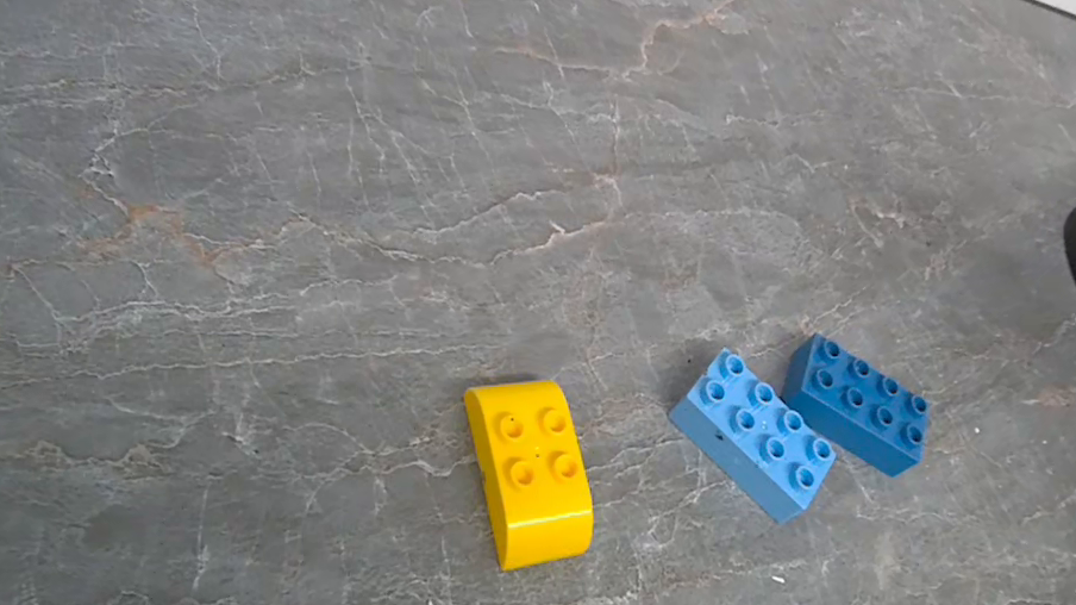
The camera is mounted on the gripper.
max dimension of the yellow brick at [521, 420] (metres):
0.060
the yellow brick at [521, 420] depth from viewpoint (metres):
0.278
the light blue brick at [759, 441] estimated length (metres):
0.063
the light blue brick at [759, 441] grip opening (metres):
0.036
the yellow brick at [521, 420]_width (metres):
0.034
